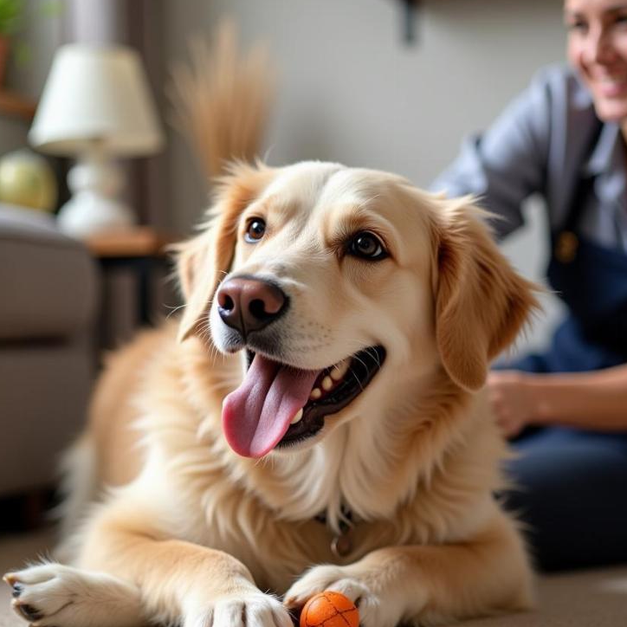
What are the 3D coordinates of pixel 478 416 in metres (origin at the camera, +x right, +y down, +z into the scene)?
(0.27, 0.17, 1.63)

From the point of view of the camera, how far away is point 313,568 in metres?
1.38

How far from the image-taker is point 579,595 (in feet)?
5.80

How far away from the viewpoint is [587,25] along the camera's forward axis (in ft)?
6.97

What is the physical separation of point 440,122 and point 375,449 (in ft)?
9.33

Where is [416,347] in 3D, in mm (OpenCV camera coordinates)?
(156, 52, 1517)

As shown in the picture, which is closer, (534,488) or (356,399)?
(356,399)

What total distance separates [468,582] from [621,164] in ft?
3.76

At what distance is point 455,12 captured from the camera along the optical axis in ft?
13.5

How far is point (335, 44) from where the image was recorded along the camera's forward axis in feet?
14.0

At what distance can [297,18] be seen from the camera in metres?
4.29

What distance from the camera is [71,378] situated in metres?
2.50

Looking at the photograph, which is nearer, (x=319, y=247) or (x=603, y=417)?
(x=319, y=247)

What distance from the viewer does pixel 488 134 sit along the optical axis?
7.78 feet

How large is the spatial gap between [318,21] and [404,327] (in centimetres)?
306

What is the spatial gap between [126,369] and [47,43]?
7.90 feet

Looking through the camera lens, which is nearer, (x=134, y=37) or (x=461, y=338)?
(x=461, y=338)

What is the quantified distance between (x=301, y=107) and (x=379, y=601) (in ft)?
10.6

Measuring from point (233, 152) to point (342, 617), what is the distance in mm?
2914

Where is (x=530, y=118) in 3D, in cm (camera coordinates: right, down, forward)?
(50, -45, 230)

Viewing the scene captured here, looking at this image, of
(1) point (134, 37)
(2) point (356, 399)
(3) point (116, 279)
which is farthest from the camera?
(1) point (134, 37)

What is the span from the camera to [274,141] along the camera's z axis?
4297 millimetres

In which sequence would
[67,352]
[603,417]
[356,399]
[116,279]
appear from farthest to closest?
[116,279], [67,352], [603,417], [356,399]
